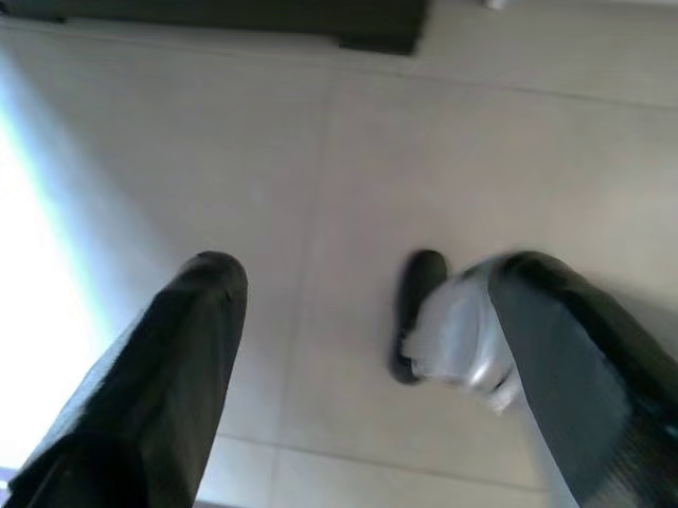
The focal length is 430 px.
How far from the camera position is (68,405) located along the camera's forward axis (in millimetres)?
65

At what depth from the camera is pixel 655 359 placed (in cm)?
6.1

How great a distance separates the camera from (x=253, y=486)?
0.61 meters

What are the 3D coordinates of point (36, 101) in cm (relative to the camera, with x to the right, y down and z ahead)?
(-57.4, -29.1, 79.8)

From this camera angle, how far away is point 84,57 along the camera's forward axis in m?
0.82

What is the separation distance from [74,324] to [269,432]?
1.121 feet

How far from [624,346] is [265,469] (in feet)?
2.10

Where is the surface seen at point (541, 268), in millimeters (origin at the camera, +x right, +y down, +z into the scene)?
(41, 3, 88)

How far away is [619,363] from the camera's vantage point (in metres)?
0.06

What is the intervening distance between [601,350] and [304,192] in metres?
0.58

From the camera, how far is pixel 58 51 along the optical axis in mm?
821

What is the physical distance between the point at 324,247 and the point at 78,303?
392mm

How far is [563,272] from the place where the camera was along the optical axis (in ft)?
0.27

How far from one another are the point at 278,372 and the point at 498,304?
1.797ft

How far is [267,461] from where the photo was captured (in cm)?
61.1

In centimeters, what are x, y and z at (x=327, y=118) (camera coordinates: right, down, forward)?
(-2.1, -20.4, 63.4)

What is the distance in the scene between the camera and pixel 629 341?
2.48 inches
